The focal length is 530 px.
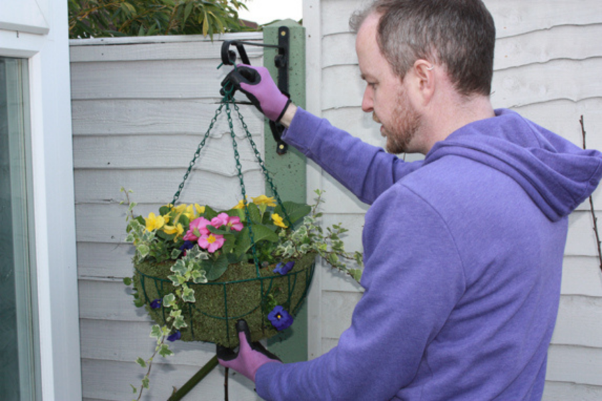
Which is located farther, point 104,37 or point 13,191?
point 104,37

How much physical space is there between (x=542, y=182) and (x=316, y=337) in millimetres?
1041

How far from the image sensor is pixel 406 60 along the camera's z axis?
0.90m

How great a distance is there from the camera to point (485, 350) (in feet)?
2.64

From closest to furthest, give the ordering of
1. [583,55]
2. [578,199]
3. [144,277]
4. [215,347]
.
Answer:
[578,199]
[144,277]
[583,55]
[215,347]

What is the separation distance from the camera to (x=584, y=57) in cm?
148

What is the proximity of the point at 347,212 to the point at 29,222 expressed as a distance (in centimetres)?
90

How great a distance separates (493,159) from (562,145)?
25cm

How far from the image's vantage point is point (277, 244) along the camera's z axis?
128cm

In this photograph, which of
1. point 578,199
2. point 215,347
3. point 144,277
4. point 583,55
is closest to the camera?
point 578,199

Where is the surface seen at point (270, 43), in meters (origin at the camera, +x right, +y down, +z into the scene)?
(-0.09, -0.48, 1.62)

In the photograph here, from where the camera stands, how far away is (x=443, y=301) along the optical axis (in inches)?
29.9

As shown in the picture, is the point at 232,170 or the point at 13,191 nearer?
the point at 13,191

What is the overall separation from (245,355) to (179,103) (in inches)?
35.4

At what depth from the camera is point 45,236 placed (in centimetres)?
139

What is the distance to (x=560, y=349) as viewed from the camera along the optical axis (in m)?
1.58

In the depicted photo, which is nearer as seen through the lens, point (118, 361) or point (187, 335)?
point (187, 335)

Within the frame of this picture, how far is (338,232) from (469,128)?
2.31 feet

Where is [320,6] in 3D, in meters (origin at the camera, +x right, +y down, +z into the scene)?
(0.06, -0.59, 1.61)

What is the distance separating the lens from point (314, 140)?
1.37m

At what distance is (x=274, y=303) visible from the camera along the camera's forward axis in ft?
4.08

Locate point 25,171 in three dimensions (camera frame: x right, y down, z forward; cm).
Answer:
(-71, -8, 137)

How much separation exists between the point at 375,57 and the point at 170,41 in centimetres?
98
